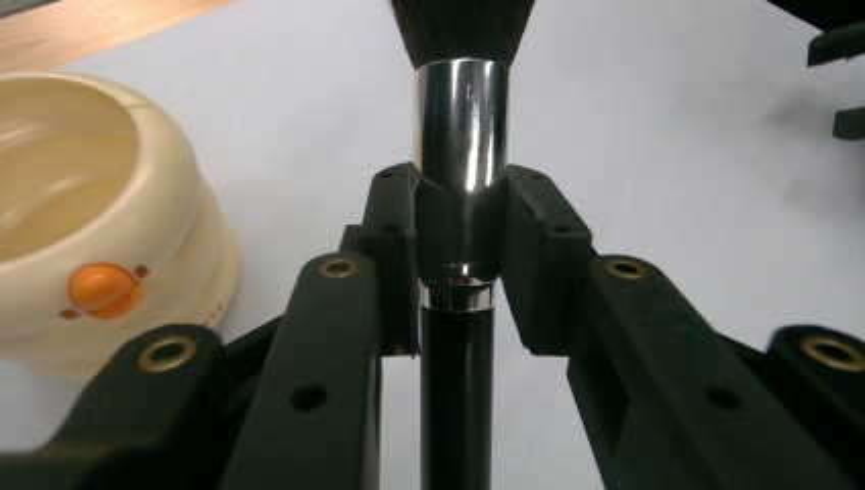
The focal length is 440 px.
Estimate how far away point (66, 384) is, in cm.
20.0
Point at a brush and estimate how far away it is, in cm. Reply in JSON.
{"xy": [460, 33], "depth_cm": 9.4}
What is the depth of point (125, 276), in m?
0.139
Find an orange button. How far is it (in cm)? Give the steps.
Pixel: (103, 286)
Opposite edges: (82, 269), (124, 311)
Size in the image = sqrt((124 - 82)^2 + (311 - 269)^2) = 59 px
Physical size ≈ 1.8 cm
Depth = focal length * physical size / size in the image = 440 * 1.8 / 59 = 13.4 cm
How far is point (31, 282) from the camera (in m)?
0.127
